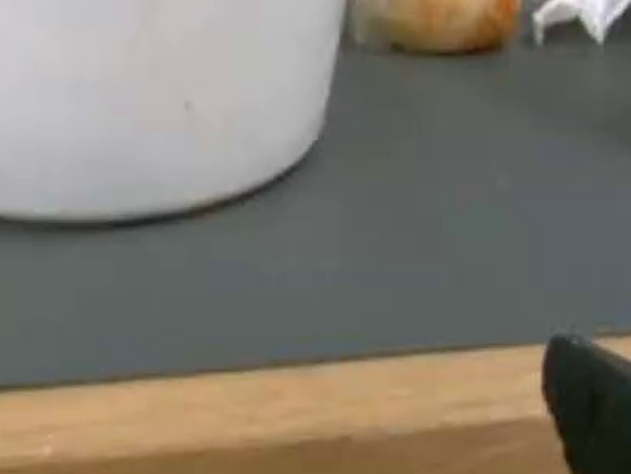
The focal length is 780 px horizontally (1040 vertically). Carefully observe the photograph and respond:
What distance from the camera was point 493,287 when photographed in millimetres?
248

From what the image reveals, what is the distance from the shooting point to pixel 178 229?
0.260m

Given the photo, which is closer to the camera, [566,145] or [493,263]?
[493,263]

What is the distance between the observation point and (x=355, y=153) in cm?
32.3

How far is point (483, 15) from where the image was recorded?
42.8 centimetres

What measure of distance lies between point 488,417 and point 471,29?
0.255 m

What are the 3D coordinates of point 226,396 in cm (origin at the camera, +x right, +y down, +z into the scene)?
(-2.3, 3.1, 19.8)

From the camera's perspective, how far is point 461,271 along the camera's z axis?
25.3 centimetres

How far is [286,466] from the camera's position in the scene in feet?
0.631

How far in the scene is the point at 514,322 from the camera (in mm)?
233

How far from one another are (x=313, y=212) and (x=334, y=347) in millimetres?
70

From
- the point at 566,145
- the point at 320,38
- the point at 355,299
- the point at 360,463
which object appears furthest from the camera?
the point at 566,145

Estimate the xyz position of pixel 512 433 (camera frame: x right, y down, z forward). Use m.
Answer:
(0.049, 0.038, 0.205)

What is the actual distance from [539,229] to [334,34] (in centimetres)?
9.0

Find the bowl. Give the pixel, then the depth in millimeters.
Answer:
[91, 8], 219 millimeters

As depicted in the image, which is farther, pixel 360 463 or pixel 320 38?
pixel 320 38

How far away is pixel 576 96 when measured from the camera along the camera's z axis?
39.4 cm

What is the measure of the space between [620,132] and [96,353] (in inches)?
9.75
